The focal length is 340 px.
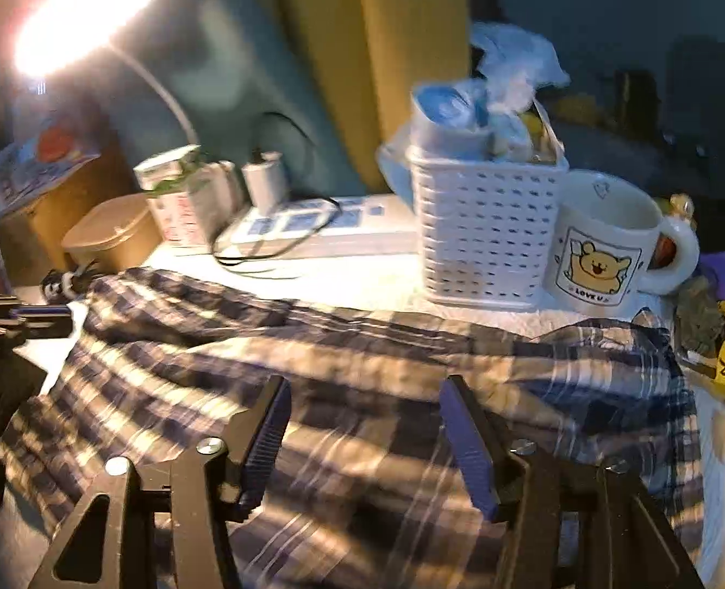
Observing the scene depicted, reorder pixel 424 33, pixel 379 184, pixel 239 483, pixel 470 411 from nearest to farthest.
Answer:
pixel 239 483
pixel 470 411
pixel 424 33
pixel 379 184

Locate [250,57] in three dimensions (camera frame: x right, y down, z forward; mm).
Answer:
(-90, -188, 203)

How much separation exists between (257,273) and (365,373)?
0.642 feet

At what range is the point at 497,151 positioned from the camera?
0.159 metres

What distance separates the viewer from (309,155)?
0.961 ft

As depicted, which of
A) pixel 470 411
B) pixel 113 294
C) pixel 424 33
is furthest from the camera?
pixel 113 294

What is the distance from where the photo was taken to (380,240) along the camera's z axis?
0.964 ft

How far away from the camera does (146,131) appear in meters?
0.312

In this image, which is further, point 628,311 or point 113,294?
point 113,294

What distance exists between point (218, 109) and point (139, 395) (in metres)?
0.264

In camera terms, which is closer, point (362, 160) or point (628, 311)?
point (628, 311)

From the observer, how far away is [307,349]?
160mm

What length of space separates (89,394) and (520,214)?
363 mm

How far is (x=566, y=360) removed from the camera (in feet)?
0.395

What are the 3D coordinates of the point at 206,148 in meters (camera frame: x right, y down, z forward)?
(-0.175, -0.163, 0.315)

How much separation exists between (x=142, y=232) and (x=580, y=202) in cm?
46.0

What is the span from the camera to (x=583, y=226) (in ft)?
0.586

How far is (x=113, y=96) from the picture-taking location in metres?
0.265

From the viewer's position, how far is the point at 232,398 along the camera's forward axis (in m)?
0.180

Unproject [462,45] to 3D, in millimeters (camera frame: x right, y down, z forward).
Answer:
(73, -184, 186)

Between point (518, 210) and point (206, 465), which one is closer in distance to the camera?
point (206, 465)

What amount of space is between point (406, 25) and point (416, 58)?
0.028 m

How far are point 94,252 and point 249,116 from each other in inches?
10.05
